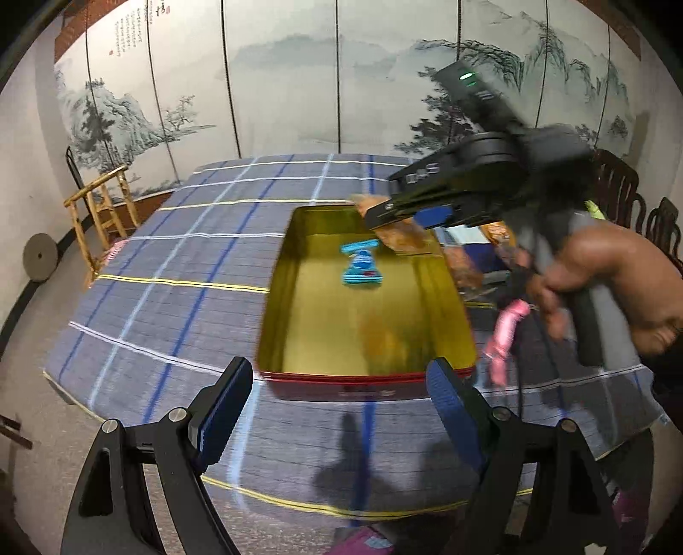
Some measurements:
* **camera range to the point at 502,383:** 21 cm
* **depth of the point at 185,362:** 23 cm
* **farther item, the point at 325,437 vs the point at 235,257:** the point at 235,257
